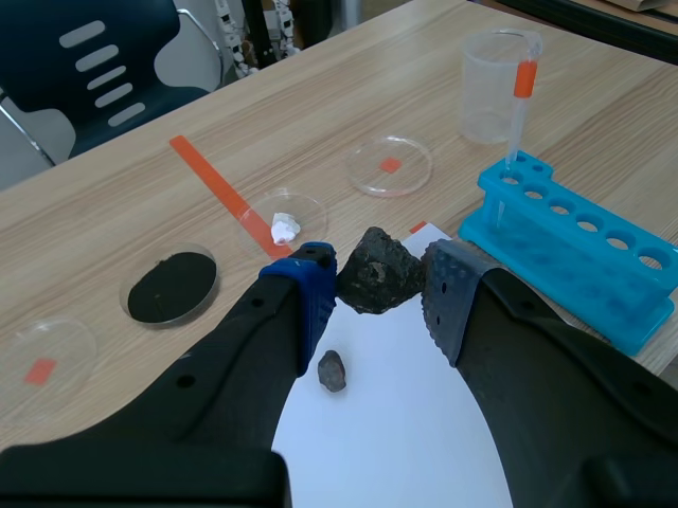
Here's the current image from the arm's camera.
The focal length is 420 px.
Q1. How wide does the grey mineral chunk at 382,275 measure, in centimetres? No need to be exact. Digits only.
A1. 2

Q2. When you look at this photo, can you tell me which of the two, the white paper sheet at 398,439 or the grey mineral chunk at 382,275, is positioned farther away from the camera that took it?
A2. white paper sheet

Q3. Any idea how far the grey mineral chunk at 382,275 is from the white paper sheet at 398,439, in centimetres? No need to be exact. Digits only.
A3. 19

